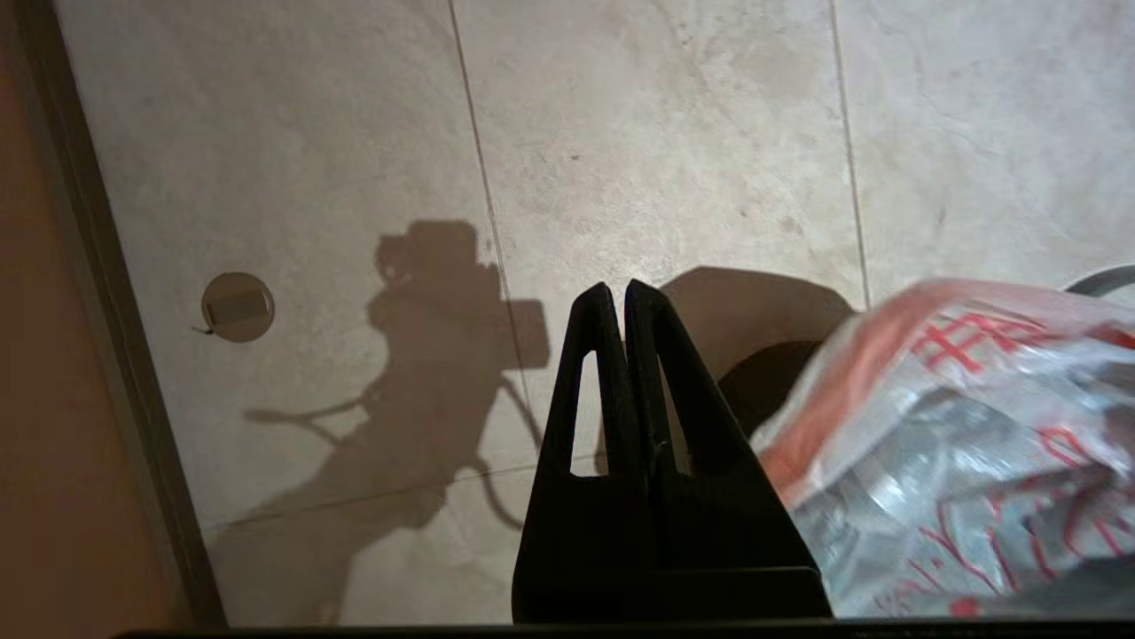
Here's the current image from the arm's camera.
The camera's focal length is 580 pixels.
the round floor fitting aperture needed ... 2.4 inches
